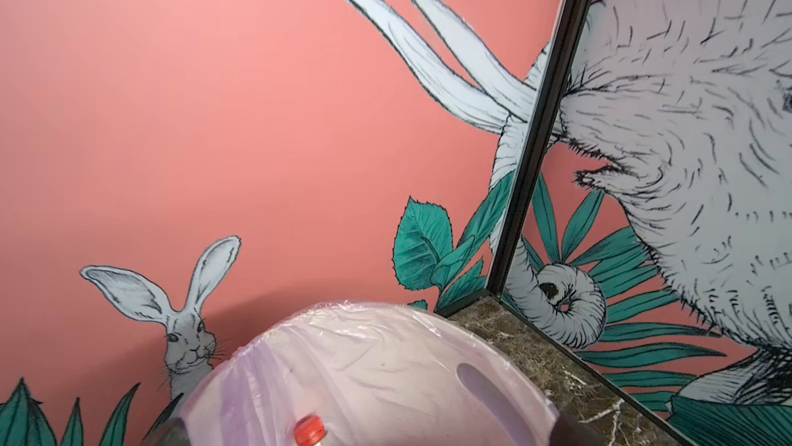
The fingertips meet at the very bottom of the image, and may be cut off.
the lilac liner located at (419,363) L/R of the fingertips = right
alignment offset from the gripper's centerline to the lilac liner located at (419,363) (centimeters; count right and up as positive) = (6, -19)
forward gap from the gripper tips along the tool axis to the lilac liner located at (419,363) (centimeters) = 21
